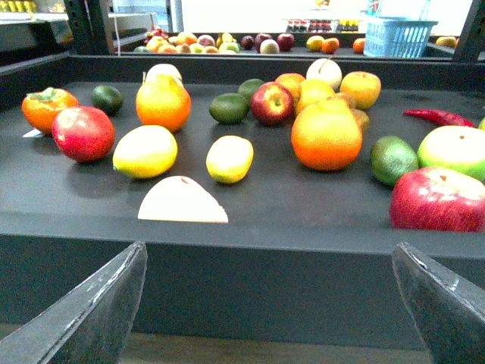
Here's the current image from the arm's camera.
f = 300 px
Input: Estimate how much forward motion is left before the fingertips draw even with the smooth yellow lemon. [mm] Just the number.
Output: 272
